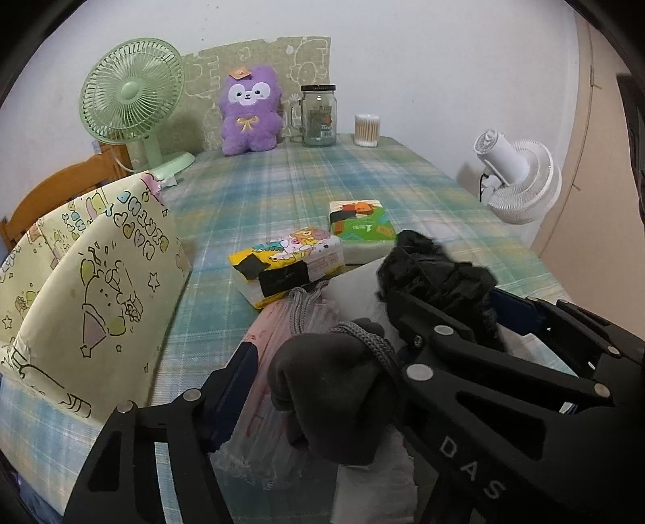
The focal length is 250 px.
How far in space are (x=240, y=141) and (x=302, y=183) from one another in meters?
0.241

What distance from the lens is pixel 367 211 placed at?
21.6cm

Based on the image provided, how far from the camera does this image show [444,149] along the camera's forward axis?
0.616 m

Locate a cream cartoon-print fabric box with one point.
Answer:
[100, 290]

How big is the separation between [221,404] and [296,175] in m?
0.343

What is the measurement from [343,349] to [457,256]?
7.11 inches

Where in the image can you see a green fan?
(133, 96)

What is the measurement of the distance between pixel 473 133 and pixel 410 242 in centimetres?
75.9

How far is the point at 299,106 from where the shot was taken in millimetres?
495

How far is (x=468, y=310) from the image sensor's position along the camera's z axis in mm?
99

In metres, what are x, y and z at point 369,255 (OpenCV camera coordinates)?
(0.035, -0.021, 0.193)

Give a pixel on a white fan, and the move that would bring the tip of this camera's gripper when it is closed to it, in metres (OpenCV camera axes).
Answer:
(520, 181), offset (0.536, -0.311, 0.351)

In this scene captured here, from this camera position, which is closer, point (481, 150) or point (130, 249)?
point (130, 249)

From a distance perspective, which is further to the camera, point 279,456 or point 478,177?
point 478,177

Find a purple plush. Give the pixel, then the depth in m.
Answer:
(248, 113), 0.403 m

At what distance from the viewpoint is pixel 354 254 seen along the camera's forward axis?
191mm

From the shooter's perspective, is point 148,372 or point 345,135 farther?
point 345,135

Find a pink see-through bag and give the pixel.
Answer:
[270,327]

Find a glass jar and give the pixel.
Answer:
(318, 117)

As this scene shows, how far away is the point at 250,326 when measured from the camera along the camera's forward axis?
0.160 metres

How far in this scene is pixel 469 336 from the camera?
0.074m

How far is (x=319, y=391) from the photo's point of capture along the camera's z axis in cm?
7.5

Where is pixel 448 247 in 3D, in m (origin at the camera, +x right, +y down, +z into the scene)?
(0.121, -0.034, 0.220)
